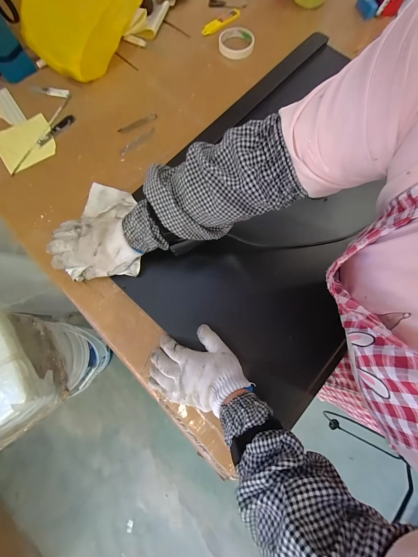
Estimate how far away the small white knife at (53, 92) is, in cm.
51.2
